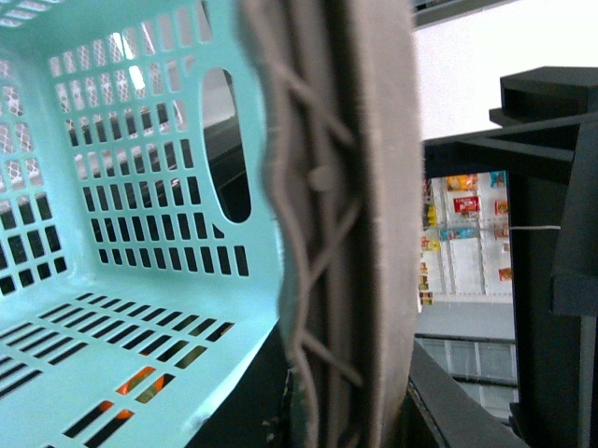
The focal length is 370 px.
Along the camera's viewing axis, point 172,144 is 28.6 cm out.
Along the camera's viewing axis, point 39,213 is 30.7 cm out.
Along the camera's viewing axis, point 469,147 is 58.8 cm out.
